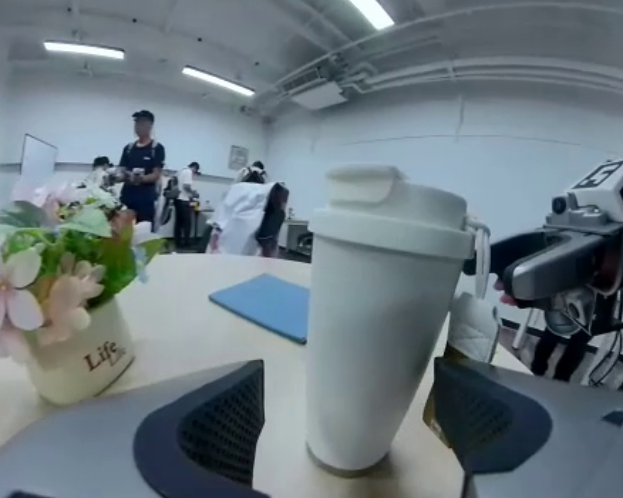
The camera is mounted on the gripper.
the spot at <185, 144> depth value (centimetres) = 405.1
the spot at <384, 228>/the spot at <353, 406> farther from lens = spot at <353, 406>
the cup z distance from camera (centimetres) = 8.3
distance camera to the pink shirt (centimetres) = not in view
